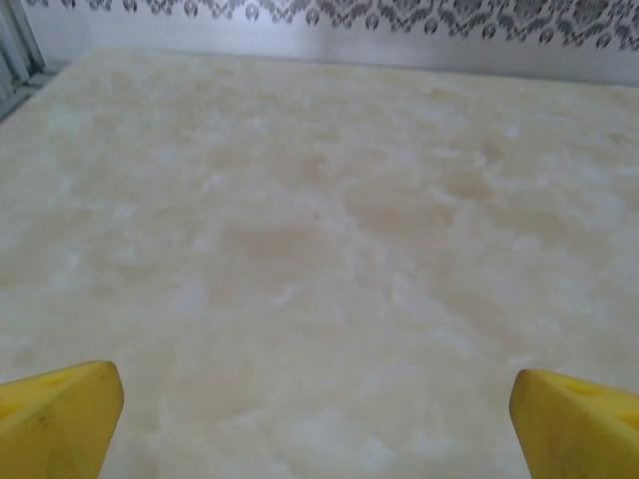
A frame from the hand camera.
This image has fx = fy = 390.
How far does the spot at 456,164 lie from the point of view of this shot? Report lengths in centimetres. It's about 29.8 centimetres away.
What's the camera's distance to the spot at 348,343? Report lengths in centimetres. 18.6 centimetres, roughly.
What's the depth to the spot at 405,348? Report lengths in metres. 0.186 metres, roughly.
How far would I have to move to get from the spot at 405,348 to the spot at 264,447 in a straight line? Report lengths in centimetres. My estimate is 7.7 centimetres.
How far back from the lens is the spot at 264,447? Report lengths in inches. Around 6.0 inches.
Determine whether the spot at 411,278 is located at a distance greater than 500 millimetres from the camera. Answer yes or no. no
